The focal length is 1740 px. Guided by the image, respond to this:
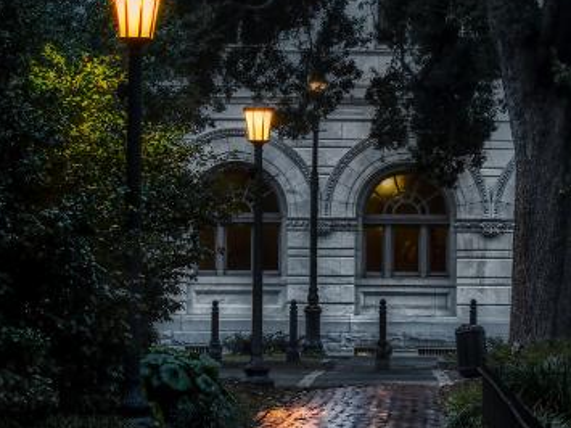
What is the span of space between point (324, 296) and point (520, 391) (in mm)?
20430

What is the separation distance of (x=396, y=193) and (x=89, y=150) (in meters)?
19.1

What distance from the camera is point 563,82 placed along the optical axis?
22.8 meters

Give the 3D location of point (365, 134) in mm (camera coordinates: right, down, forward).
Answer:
(1727, -1710, 37428)

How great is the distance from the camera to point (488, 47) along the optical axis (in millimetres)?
27598

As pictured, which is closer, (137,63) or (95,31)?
(137,63)

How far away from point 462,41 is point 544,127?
4613 mm

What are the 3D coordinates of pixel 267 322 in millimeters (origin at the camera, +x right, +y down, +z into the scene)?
(-381, 2332, 37406)

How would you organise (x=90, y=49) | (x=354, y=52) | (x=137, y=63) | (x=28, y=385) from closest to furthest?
(x=28, y=385)
(x=137, y=63)
(x=90, y=49)
(x=354, y=52)

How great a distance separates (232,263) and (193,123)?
9.49 meters

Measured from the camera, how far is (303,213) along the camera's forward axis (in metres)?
37.5

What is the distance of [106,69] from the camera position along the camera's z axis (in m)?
21.3

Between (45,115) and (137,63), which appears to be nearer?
(45,115)

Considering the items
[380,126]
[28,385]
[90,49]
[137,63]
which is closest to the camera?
[28,385]

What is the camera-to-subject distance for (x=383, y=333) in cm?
3116

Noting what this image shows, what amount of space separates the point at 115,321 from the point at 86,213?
3.04ft

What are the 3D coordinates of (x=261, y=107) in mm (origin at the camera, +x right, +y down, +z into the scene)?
(-371, -1657, 27136)

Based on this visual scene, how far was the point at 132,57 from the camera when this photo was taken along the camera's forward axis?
17.0 meters

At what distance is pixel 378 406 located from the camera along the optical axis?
21459 millimetres

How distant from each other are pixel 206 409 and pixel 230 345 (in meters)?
18.4

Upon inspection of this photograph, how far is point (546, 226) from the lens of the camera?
23.7 m

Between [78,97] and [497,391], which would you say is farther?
[78,97]

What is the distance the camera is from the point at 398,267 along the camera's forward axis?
38.2 m
